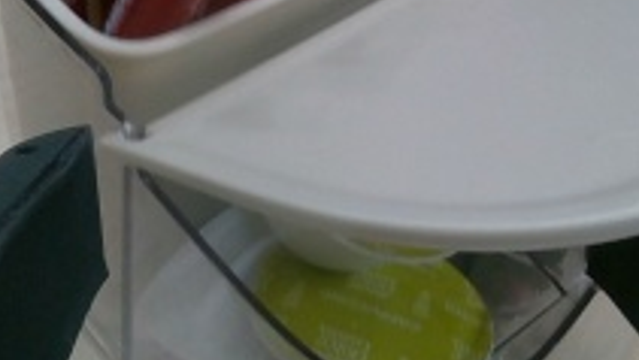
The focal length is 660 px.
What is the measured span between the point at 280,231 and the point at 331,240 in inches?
0.55

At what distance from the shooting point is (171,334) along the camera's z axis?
0.582ft

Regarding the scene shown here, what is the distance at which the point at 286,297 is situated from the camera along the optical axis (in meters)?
0.147

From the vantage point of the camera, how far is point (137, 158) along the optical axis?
0.110 meters

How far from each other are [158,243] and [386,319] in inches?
2.07

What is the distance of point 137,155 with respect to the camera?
11.2 cm

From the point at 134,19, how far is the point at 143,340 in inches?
3.72

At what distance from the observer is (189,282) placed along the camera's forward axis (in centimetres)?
16.5

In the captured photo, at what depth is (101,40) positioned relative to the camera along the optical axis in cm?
10.9

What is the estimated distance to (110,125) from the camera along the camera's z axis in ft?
0.382

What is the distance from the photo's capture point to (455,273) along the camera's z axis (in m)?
0.158

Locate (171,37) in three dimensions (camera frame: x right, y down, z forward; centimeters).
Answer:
(-2.7, -2.5, 11.5)

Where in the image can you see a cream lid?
(549,62)

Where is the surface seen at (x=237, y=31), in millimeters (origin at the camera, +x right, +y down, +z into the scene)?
(-16, -28, 123)
